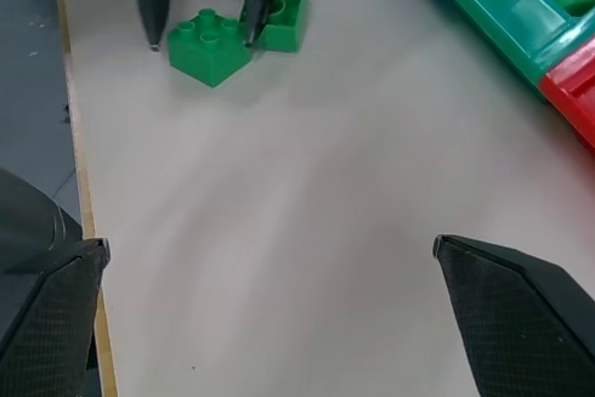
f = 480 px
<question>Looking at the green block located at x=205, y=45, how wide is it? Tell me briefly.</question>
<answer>The green block located at x=205, y=45 is roughly 3.8 cm across.</answer>
